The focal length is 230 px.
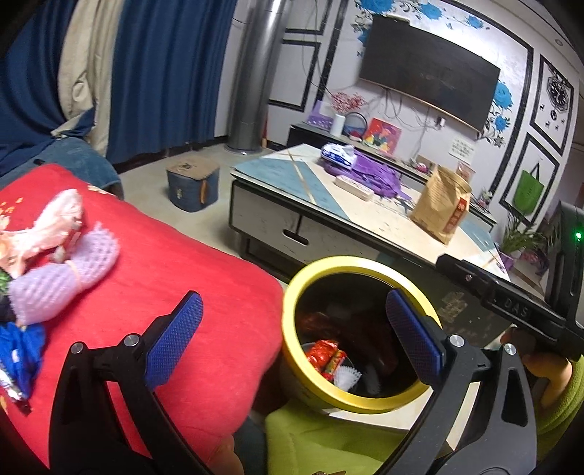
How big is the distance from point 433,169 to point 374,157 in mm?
659

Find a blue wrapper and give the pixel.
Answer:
[20,354]

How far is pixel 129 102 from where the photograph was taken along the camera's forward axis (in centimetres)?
113.9

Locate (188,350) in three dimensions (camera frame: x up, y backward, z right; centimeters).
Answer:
(-9.4, -14.7, -8.3)

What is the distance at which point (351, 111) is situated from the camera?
1.809 metres

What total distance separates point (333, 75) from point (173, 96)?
1501mm

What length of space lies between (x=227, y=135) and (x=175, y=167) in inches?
54.48

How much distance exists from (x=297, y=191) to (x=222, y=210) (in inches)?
28.28

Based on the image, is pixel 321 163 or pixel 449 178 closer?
pixel 449 178

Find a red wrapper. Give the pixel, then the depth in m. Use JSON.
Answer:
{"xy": [323, 354], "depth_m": 0.452}

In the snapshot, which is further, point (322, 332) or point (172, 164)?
point (172, 164)

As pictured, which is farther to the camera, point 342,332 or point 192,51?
point 192,51

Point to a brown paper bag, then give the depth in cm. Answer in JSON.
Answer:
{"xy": [442, 205], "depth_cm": 66.1}

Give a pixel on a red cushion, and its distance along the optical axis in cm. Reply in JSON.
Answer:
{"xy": [164, 278], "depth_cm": 19.7}

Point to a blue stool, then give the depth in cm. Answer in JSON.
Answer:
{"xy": [193, 183], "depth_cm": 113.6}

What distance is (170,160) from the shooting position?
1.780 m

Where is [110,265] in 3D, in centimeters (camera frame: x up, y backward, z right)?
(-3.4, -17.3, -18.7)

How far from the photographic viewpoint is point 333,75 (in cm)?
178.3

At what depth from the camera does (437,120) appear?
151.0 centimetres

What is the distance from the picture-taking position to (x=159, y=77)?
123.0 centimetres

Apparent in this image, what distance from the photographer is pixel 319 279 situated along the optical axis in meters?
0.366

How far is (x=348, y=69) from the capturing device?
1681 mm

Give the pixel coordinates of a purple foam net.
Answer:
[62,278]
